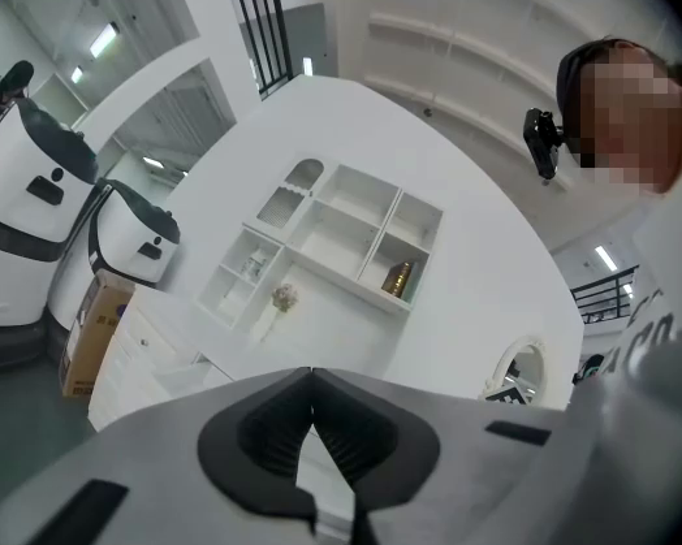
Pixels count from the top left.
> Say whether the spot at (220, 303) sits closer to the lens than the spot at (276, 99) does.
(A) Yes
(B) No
A
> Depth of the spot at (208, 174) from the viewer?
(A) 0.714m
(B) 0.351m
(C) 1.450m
C
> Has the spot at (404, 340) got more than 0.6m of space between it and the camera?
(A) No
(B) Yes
B
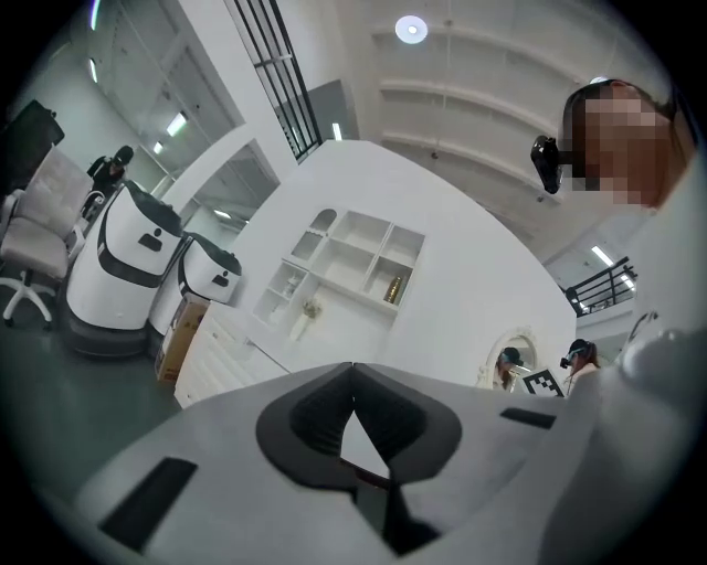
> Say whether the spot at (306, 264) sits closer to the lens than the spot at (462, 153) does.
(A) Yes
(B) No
A
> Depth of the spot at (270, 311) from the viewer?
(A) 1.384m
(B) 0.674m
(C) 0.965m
A
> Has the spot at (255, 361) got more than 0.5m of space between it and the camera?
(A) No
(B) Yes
B
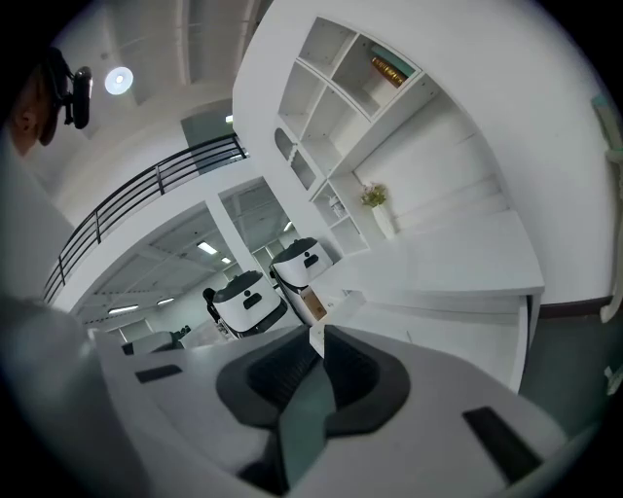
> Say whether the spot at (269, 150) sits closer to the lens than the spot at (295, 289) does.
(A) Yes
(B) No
B
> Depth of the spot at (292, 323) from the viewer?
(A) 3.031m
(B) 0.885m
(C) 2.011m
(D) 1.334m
D
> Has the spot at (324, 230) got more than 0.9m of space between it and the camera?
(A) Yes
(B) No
A
